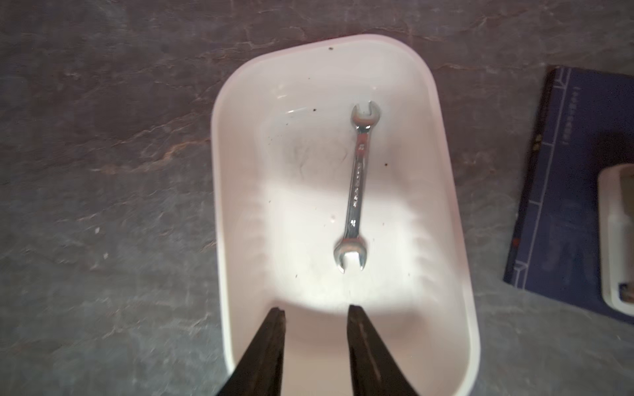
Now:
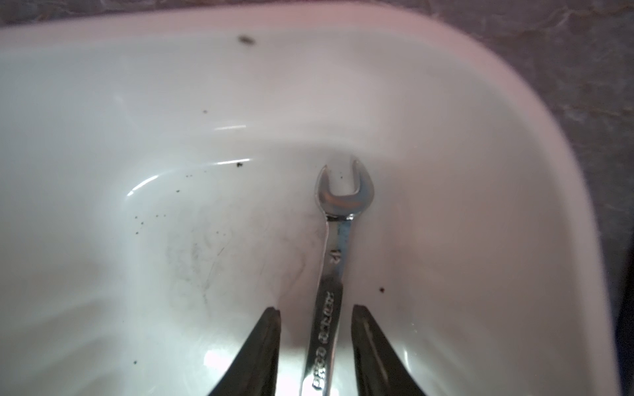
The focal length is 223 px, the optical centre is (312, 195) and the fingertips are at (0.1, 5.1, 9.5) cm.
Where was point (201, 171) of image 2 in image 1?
[297, 113]
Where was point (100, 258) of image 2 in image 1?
[256, 152]
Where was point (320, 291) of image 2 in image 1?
[354, 164]
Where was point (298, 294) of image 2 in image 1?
[344, 167]
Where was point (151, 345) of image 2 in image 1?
[276, 192]
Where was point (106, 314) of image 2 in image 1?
[256, 178]
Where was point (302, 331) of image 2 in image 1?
[347, 183]
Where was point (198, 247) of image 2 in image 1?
[297, 148]
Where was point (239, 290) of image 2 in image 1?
[316, 166]
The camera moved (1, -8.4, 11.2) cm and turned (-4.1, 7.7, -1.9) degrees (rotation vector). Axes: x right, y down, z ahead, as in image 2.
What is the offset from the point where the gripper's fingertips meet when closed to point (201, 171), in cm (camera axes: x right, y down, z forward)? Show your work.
Match in image 1: (297, 113)
Lens distortion: small, but non-square pixels can throw off triangulation
Depth by eye ~ 10.2 cm
Right of the camera = (x - centre x) * depth / focal length = (201 - 312) * 10.2 / 223 = -5.1 cm
Down from the camera = (y - centre y) * depth / focal length = (171 - 195) * 10.2 / 223 = -1.1 cm
From the fingertips = (right, down, depth) - fingertips = (-5.1, -1.1, 10.2) - (0.1, 5.1, 9.5) = (-5.2, -6.2, 0.7) cm
Between the fingers? no
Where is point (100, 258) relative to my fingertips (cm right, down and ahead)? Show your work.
Match in image 1: (256, 152)
Lens distortion: small, but non-square pixels can throw off triangulation
Depth by eye ~ 9.7 cm
Right of the camera ~ -9.3 cm
Down from the camera ~ 2.5 cm
From the fingertips = (right, down, depth) - fingertips = (-9.3, 2.5, 9.7) - (0.1, 5.1, 9.5) = (-9.4, -2.6, 0.2) cm
Between the fingers? no
